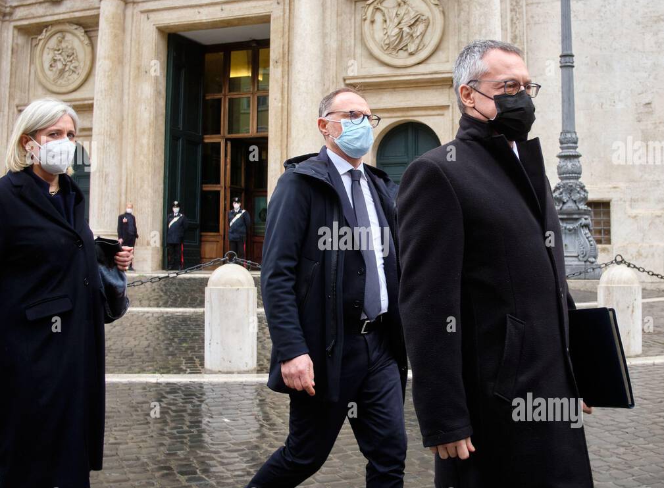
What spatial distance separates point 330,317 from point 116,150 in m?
19.5

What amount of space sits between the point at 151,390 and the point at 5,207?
158 inches

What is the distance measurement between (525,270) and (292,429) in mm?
1350

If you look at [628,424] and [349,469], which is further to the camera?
[628,424]

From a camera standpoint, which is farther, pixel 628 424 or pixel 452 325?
pixel 628 424

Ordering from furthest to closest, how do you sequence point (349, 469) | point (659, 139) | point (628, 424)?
point (659, 139) → point (628, 424) → point (349, 469)

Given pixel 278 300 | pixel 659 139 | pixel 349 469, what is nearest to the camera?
pixel 278 300

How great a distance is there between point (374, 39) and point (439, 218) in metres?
18.3

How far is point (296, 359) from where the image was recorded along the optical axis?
2.89 metres

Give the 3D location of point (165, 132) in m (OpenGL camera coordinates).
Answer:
(-4.97, 3.33, -21.76)

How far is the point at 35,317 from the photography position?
2.86 metres

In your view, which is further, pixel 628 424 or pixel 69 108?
pixel 628 424

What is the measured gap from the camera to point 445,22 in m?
19.0

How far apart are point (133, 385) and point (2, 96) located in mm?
20008

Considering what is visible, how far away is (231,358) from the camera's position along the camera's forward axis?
24.9 feet

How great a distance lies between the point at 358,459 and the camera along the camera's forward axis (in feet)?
15.3

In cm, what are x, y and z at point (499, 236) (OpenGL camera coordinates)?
(52, 2, -223)

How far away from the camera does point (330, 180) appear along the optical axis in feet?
10.6

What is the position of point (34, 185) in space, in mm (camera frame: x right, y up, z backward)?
(-1235, 241, -3032)

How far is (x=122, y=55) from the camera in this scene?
21.6 m

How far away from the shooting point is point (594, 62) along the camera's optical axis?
60.0 feet

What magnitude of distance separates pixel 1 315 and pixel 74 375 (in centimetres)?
37

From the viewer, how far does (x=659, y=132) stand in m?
17.9
